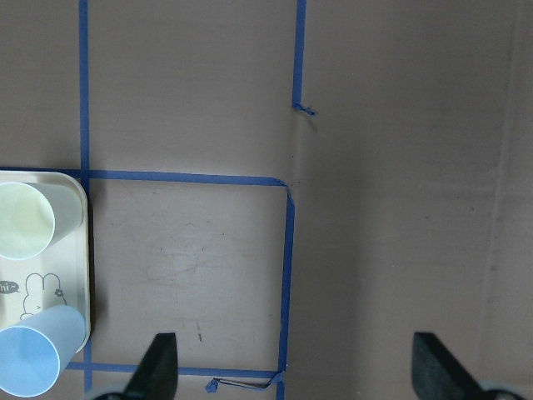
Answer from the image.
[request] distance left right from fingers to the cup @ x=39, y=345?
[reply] It comes to 28.5 cm to the left.
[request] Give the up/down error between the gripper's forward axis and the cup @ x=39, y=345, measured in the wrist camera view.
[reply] That's 14.5 cm down, gripper frame.
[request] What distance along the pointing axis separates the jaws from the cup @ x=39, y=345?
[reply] Looks like 27.7 cm.
